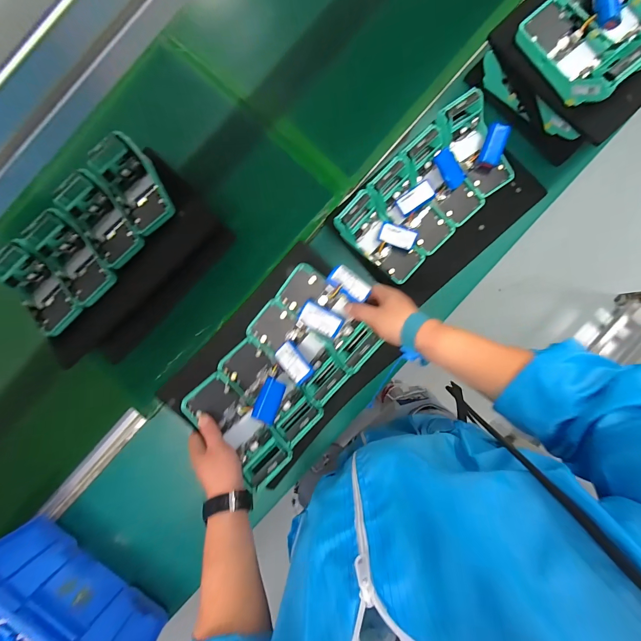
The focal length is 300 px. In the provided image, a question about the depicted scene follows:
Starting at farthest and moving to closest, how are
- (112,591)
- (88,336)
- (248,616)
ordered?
1. (112,591)
2. (88,336)
3. (248,616)

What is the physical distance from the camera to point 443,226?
0.567 m

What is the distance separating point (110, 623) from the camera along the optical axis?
1.752ft

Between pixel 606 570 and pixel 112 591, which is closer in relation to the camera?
pixel 606 570

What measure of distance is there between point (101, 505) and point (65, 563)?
99mm

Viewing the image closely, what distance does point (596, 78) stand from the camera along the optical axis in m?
0.437

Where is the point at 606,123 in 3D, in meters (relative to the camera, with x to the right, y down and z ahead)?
(0.454, -0.313, 0.479)

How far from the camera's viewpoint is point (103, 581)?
58.0cm

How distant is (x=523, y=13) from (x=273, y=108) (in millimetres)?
429

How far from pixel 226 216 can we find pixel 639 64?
2.124ft

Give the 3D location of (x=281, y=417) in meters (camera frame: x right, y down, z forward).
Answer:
(-0.062, 0.153, 0.478)

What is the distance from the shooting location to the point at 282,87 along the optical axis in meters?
0.598

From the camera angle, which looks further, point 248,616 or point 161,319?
point 161,319

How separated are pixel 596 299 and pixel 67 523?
1921 mm

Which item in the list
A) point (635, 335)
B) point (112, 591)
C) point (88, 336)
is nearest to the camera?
point (88, 336)

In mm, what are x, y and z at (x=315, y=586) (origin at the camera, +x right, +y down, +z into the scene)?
(-4, 207, 235)

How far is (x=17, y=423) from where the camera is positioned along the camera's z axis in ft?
2.073

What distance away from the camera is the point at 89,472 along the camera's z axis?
61.5 centimetres

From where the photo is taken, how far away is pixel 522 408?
0.322 m

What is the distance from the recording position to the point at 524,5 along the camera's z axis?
465mm

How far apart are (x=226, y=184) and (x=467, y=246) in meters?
0.481

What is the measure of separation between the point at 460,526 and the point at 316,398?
0.887ft

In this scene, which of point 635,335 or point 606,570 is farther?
point 635,335
